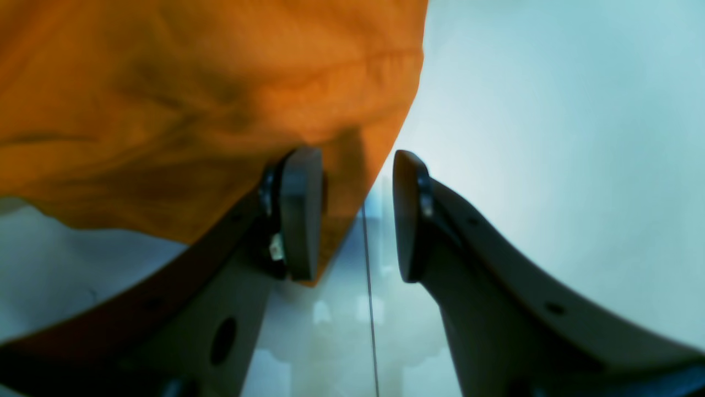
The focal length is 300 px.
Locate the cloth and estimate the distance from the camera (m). column 193, row 110, 0.137 m
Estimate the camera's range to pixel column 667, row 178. About 0.162 m
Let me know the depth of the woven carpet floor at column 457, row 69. No woven carpet floor visible
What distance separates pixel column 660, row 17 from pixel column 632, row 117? About 0.052 m
